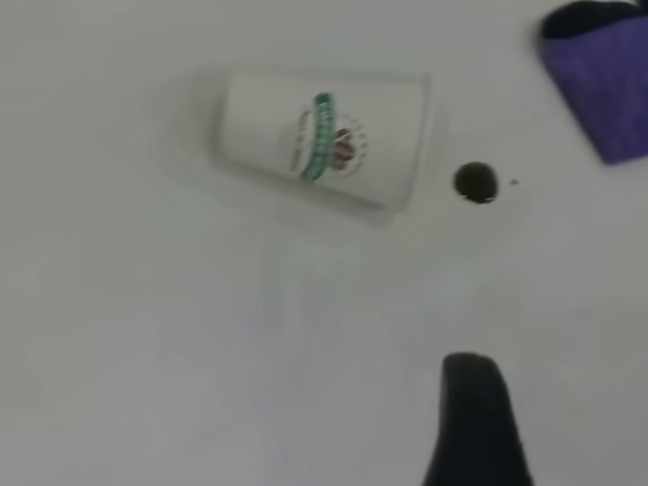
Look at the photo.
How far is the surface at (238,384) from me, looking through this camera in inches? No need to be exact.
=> 20 inches
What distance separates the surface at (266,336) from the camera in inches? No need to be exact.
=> 20 inches
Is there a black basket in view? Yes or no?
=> no
